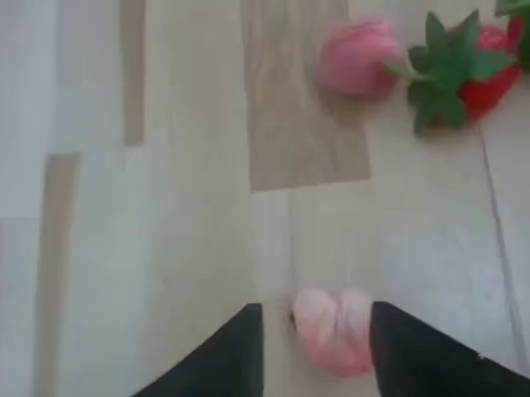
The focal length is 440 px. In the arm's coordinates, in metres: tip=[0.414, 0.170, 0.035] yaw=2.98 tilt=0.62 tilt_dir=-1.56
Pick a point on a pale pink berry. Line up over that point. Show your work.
Pale pink berry: pixel (334, 330)
Going straight down, the gripper lands at: (321, 325)
Error right in the picture ~ 0.003 m
Error up in the picture ~ -0.001 m
Picture right, in the arm's axes = (cos(yaw), sin(yaw)) = (cos(2.98), sin(2.98)) = (-0.987, 0.161)
Picture up, in the arm's axes = (-sin(yaw), cos(yaw)) = (-0.161, -0.987)
Move = error right * picture right + error up * picture up = 0.003 * (-0.987, 0.161) + (-0.001) * (-0.161, -0.987) = (-0.003, 0.001) m
New position = tip + move = (0.414, 0.170) + (-0.003, 0.001) = (0.411, 0.171) m
Distance to move = sqrt((-0.003)**2 + 0.001**2) = 0.003 m
Lined up before moving (within 0.02 m)? 0.003 < 0.02, so yes
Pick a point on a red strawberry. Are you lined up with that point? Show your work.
Red strawberry: pixel (474, 78)
Going straight down, the gripper lands at: (321, 325)
Error right in the picture ~ 0.052 m
Error up in the picture ~ 0.079 m
Picture right, in the arm's axes = (cos(yaw), sin(yaw)) = (cos(2.98), sin(2.98)) = (-0.987, 0.161)
Picture up, in the arm's axes = (-sin(yaw), cos(yaw)) = (-0.161, -0.987)
Move = error right * picture right + error up * picture up = 0.052 * (-0.987, 0.161) + 0.079 * (-0.161, -0.987) = (-0.064, -0.070) m
New position = tip + move = (0.414, 0.170) + (-0.064, -0.070) = (0.350, 0.100) m
Distance to move = sqrt((-0.064)**2 + (-0.070)**2) = 0.095 m
Lined up (within 0.02 m)? 0.095 >= 0.02, so no
